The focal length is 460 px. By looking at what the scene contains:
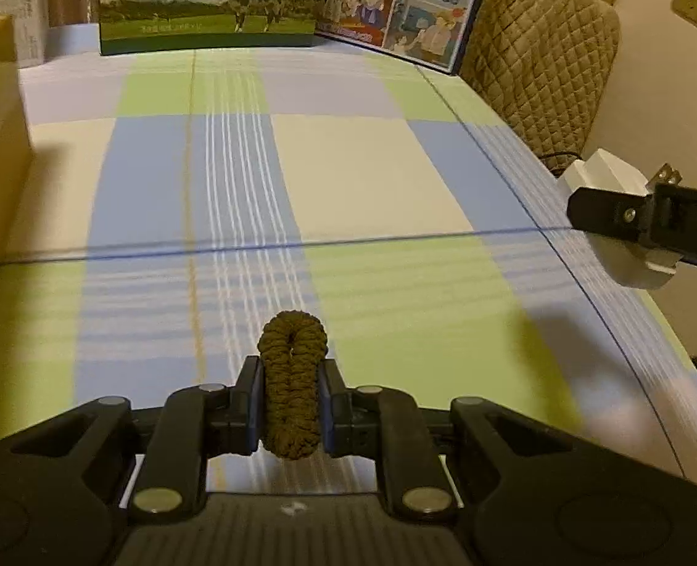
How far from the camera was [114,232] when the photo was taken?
0.920 ft

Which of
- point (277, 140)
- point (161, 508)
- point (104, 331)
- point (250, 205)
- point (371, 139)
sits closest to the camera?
point (161, 508)

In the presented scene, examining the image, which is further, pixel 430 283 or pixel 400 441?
pixel 430 283

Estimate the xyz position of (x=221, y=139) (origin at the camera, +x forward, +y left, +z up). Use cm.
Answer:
(37.4, 10.8, 12.4)

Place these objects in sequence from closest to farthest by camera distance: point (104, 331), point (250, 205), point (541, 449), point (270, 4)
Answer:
point (541, 449) < point (104, 331) < point (250, 205) < point (270, 4)

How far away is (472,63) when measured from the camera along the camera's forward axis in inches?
27.09

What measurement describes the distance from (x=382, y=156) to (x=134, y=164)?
0.719ft

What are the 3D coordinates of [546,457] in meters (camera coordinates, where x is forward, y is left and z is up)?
(0.070, -0.035, -0.030)

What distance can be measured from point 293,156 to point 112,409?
325mm

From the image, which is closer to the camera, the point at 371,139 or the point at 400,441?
the point at 400,441

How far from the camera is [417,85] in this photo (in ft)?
1.774

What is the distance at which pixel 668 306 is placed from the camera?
0.782 metres

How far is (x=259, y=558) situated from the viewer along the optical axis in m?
0.050

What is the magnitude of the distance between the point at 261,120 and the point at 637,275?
35.1 cm

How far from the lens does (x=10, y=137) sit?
24.5 centimetres

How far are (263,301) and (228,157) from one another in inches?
5.92

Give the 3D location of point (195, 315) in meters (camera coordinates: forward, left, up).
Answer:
(0.256, 0.088, -0.020)

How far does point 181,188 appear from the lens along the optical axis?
322 millimetres

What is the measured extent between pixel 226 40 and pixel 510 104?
0.529 meters

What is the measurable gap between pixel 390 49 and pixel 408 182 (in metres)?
0.303

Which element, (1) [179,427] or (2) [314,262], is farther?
(2) [314,262]

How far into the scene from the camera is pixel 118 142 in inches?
13.52

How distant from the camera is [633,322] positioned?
342 mm
